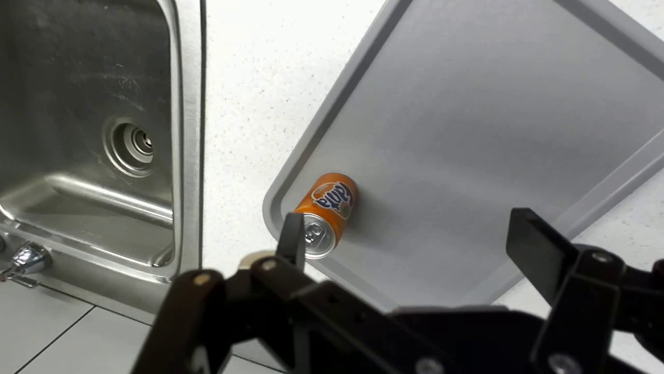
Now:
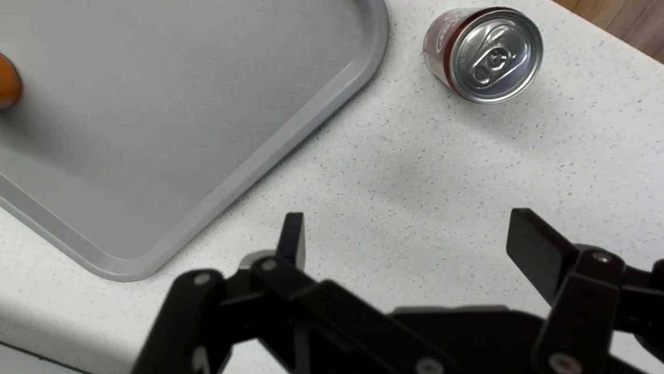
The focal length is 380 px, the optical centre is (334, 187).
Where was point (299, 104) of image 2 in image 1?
[593, 197]
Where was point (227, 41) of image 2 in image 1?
[522, 157]
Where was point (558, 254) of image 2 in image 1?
on the gripper
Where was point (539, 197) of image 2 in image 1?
out of view
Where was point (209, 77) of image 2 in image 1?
[504, 186]
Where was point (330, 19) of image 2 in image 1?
[626, 126]
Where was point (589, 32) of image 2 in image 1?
out of view
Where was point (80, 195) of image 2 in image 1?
[387, 287]
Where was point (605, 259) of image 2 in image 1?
on the gripper
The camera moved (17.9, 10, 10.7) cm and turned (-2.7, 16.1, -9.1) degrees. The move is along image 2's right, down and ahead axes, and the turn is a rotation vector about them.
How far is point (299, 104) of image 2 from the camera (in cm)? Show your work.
Same point in image 1: (593, 197)
Lens distortion: small
With the camera's turn undone = (593, 197) rotated by (2.7, -16.1, 9.1) degrees = (456, 207)
Shift in x = 456 - 299 = 157 px
Pixels from centre = 456 - 334 = 122 px
Depth = (focal length * move right - pixels from centre * move ahead) / shift = (380 * 17.9 - 122 * 10.7) / 157 = (6802 - 1305.4) / 157 = 5496.6 / 157 = 35.0 cm
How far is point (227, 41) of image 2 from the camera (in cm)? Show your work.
Same point in image 1: (522, 157)
Lens distortion: small
With the camera's turn undone = (522, 157) rotated by (2.7, -16.1, 9.1) degrees = (407, 162)
Shift in x = 407 - 227 = 180 px
Pixels from centre = 407 - 334 = 73 px
Depth = (focal length * move right - pixels from centre * move ahead) / shift = (380 * 17.9 - 73 * 10.7) / 180 = (6802 - 781.1) / 180 = 6020.9 / 180 = 33.4 cm
